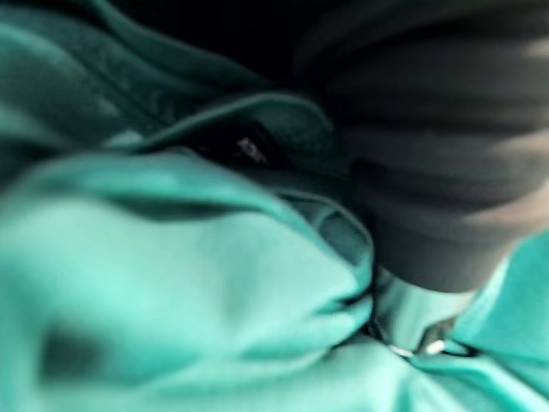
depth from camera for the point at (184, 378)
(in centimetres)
8.3 centimetres
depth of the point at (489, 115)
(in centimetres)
7.1 centimetres
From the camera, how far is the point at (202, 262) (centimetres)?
8.6 centimetres
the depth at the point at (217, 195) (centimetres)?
9.1 centimetres
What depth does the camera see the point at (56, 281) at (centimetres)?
7.1 centimetres
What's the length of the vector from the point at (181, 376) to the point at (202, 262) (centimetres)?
3.7 centimetres
